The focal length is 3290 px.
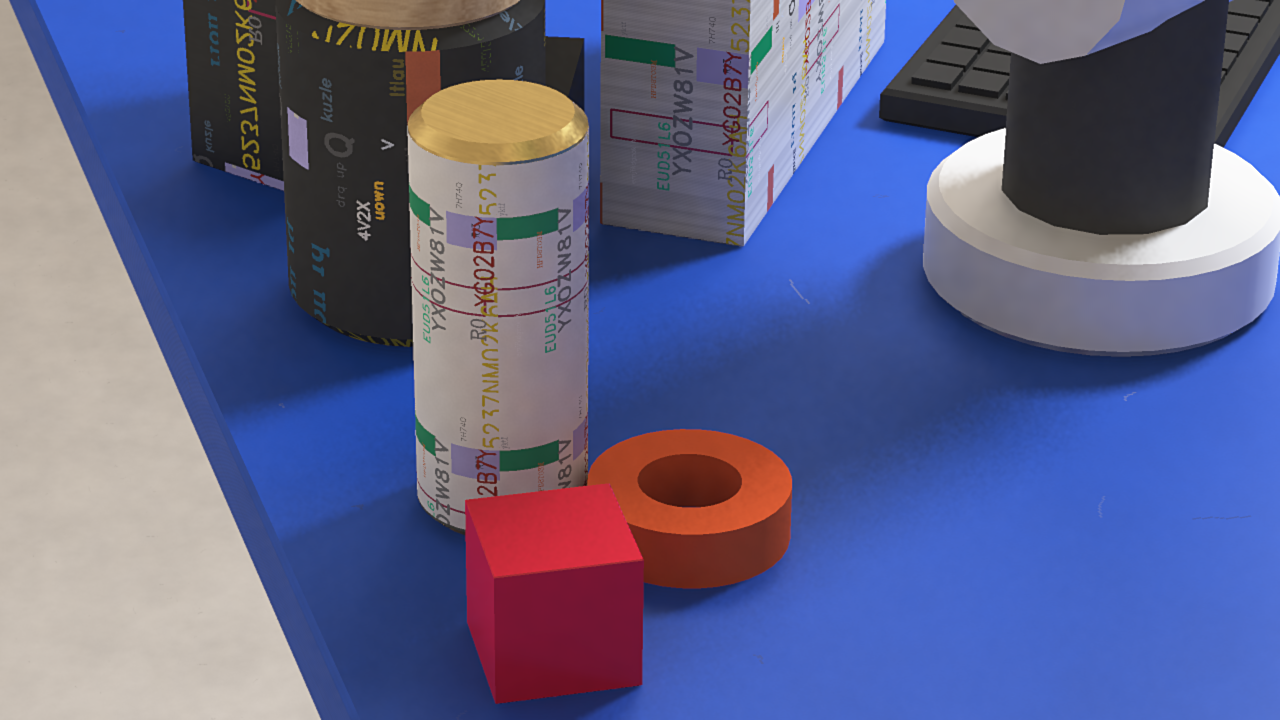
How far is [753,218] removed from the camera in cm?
118.9

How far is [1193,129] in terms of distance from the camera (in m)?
1.106

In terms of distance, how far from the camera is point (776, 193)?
3.986 ft

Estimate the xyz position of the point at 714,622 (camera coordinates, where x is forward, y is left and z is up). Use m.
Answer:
(0.968, -0.022, -0.077)

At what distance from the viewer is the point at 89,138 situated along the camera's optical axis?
1.266 m

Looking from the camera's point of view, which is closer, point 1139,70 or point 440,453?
point 440,453

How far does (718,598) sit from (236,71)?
336 mm

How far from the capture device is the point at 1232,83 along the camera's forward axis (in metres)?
1.280

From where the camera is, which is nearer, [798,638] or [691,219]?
[798,638]

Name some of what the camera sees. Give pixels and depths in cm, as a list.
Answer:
- cube [554,593]: 91.7 cm

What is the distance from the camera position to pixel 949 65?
50.69 inches

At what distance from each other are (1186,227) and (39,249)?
2114mm

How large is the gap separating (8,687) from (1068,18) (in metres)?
1.569

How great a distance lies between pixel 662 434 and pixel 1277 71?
1.356ft

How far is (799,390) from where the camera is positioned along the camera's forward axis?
1091mm

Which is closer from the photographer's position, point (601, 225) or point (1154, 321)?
point (1154, 321)

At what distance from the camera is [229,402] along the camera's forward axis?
1.080 m

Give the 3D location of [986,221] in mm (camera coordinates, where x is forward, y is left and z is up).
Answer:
(1124, -119, 47)
